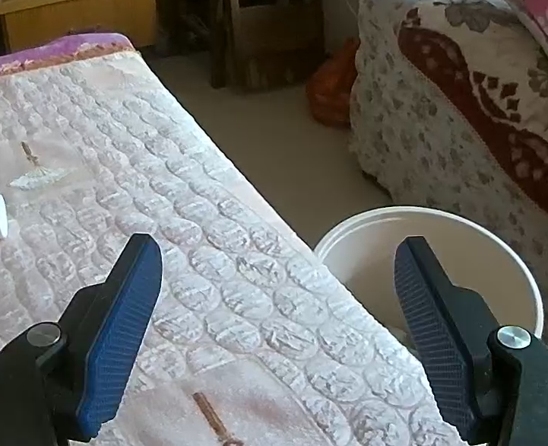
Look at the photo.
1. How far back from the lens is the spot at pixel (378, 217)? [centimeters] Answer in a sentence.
The spot at pixel (378, 217) lies at roughly 55.6 centimeters from the camera.
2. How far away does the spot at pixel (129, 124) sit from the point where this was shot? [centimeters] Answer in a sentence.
Measured from the camera, the spot at pixel (129, 124) is 53.5 centimeters away.
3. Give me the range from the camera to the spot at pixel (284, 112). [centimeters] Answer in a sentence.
The z-distance from the camera to the spot at pixel (284, 112) is 147.5 centimeters.
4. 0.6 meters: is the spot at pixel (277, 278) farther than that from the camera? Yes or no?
No
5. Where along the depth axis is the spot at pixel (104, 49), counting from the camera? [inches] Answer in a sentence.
The depth of the spot at pixel (104, 49) is 28.1 inches.
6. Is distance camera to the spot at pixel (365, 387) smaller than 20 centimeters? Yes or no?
No
